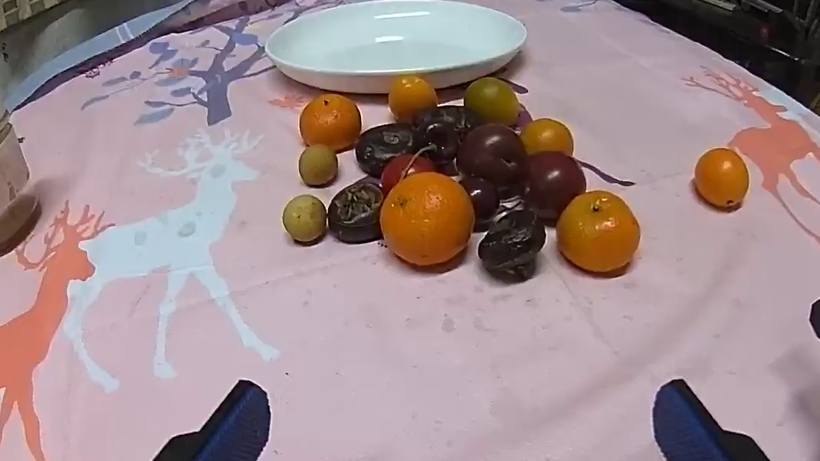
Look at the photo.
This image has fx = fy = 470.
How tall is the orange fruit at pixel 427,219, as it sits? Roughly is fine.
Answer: Approx. 4 cm
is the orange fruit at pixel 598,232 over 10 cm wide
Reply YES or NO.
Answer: NO
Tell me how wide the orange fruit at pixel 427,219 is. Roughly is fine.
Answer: Approx. 4 cm
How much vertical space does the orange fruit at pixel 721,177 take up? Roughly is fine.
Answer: Approx. 3 cm
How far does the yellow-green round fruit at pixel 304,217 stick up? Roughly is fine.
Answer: Approx. 2 cm
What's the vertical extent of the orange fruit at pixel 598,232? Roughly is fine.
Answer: Approx. 3 cm
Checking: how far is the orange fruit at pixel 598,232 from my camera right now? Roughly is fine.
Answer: Approx. 22 cm
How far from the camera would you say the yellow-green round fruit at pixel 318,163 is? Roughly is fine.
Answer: Approx. 28 cm
